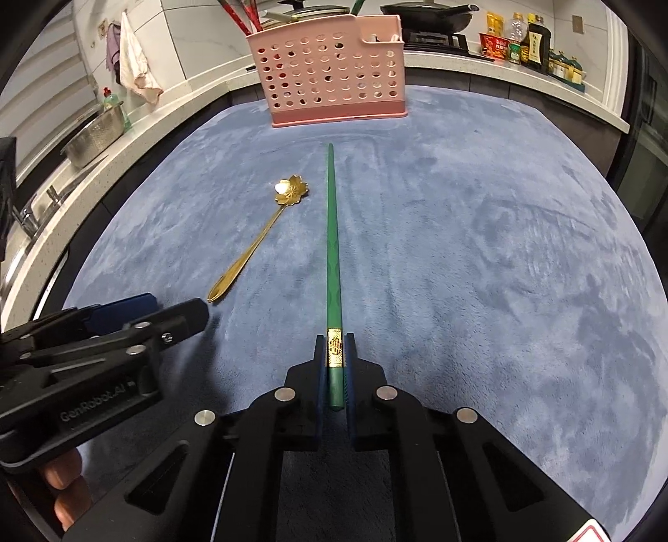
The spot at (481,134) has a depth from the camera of 9.4 inches.
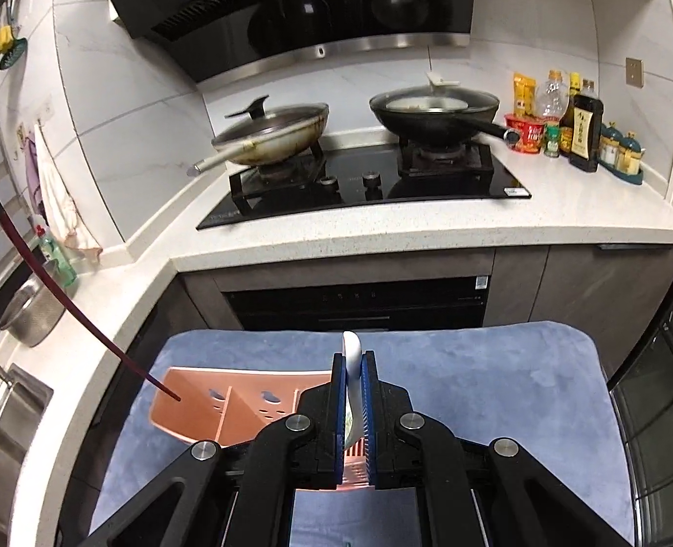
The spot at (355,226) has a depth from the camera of 21.4 inches.
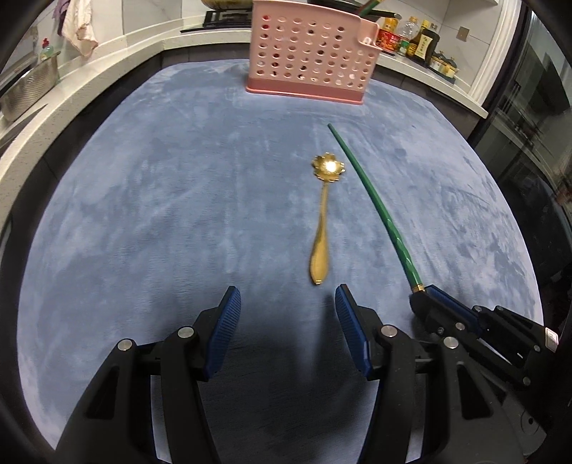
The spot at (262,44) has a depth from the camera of 8.3 inches.
